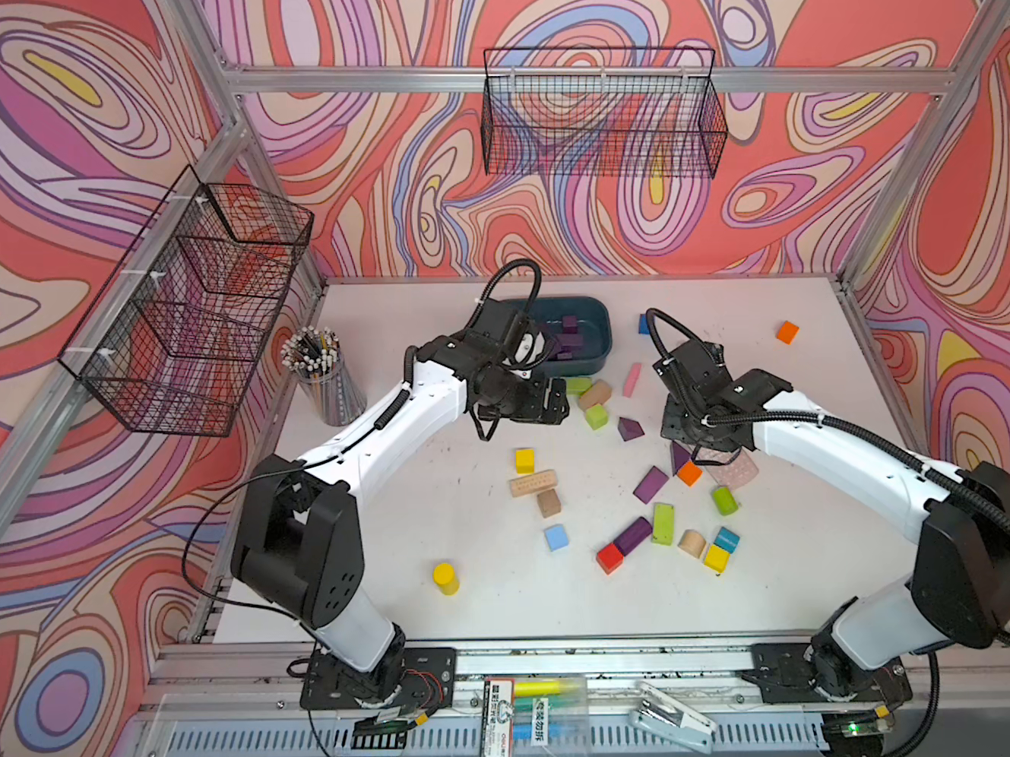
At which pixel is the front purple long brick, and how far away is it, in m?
(640, 528), 0.861 m
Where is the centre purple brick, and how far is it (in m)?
(654, 480), 0.926 m
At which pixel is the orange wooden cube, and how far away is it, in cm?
(786, 332), 111.6 cm
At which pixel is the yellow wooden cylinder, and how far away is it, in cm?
(444, 574), 78.8 cm
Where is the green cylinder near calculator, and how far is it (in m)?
(723, 497), 0.892 m
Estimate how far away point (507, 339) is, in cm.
69.7
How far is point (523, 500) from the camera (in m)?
0.91
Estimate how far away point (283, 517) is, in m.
0.50
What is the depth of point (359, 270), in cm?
125.0
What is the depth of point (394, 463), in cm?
51.9
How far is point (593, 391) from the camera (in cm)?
102.2
